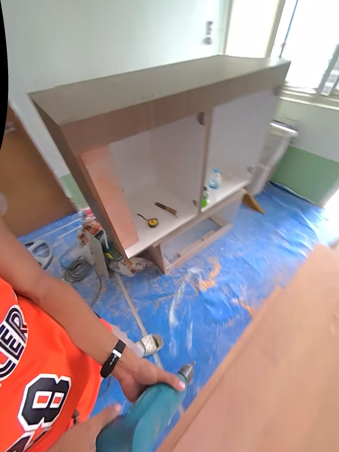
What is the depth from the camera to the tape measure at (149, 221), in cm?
125.3
